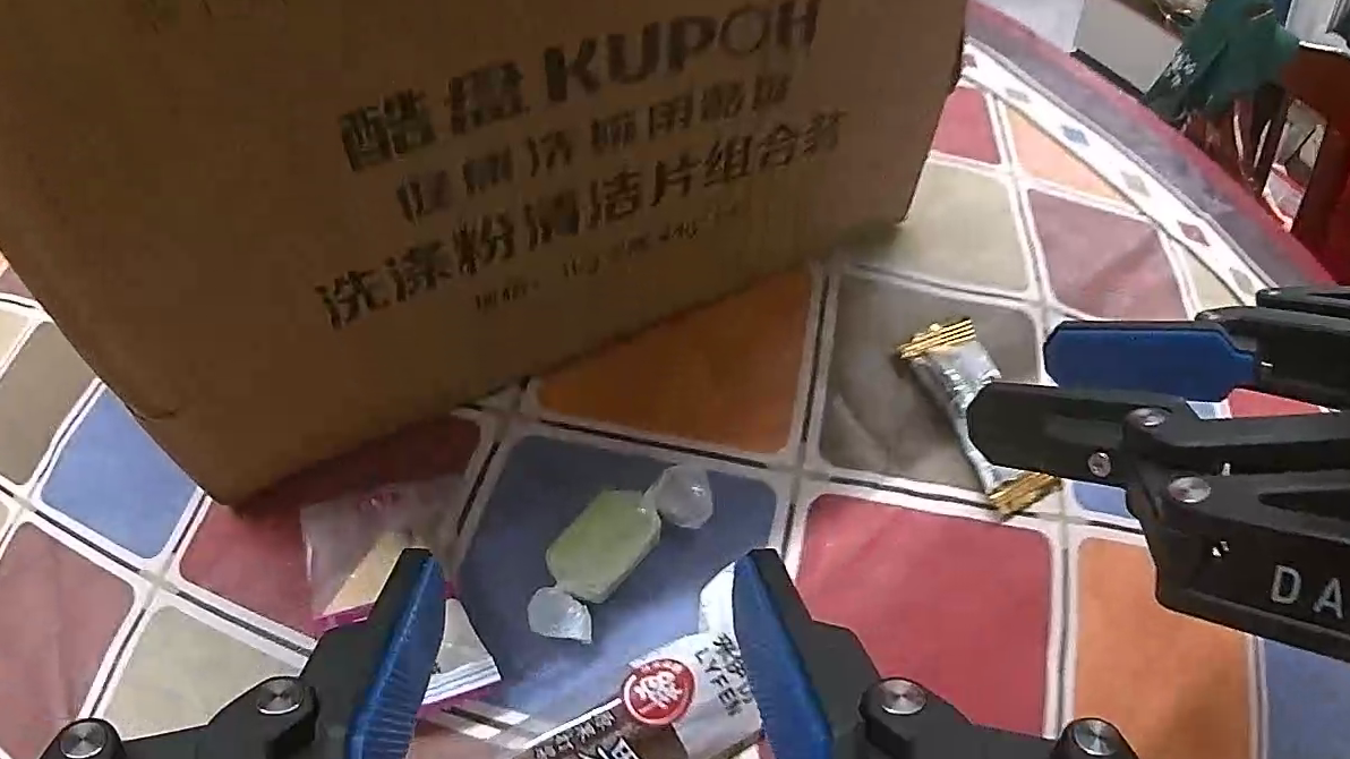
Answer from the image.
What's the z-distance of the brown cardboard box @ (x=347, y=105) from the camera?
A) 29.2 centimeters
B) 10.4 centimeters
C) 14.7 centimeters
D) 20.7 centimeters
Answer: B)
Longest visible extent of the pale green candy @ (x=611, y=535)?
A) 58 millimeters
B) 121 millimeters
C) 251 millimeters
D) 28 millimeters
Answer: D)
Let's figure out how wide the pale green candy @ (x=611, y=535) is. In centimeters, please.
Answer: 1.7 centimeters
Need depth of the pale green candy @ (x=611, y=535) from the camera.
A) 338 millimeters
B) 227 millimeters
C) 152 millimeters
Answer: C)
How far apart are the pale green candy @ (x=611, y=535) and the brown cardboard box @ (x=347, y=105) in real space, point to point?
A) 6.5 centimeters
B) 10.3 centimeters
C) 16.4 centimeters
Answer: B)
